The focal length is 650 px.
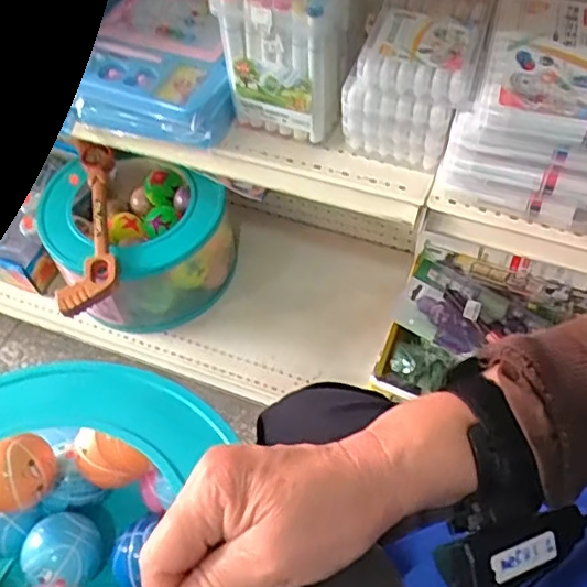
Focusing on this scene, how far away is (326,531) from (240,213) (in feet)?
3.52

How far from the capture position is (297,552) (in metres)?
0.26

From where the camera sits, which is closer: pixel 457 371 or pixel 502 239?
pixel 457 371

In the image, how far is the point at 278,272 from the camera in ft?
4.00

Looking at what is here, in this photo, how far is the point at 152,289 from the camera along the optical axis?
107.2cm

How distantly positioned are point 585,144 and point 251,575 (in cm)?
44.8

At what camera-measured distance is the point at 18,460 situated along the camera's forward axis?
1.664ft

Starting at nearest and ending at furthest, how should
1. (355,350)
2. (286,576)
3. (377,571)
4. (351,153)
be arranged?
(286,576) < (377,571) < (351,153) < (355,350)

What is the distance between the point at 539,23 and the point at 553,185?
167 millimetres

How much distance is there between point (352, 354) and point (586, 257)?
51.5 centimetres

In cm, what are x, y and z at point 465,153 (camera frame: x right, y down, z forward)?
(16.0, -13.0, 59.7)

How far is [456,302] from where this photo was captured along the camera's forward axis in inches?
39.23

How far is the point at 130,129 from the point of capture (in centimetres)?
71.8

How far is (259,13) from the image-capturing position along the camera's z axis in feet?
1.96

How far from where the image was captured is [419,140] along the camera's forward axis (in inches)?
24.99

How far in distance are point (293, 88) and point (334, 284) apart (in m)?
0.58

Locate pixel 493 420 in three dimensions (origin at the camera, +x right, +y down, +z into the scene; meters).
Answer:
(0.089, 0.056, 0.287)

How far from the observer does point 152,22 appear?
2.545 ft

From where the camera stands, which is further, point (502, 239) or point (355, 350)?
point (355, 350)

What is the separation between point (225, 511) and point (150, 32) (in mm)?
657

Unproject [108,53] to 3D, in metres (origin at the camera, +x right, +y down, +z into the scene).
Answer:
(-0.211, -0.274, 0.740)

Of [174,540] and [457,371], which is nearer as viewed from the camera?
[174,540]

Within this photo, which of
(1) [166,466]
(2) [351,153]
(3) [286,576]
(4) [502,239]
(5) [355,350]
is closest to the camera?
(3) [286,576]
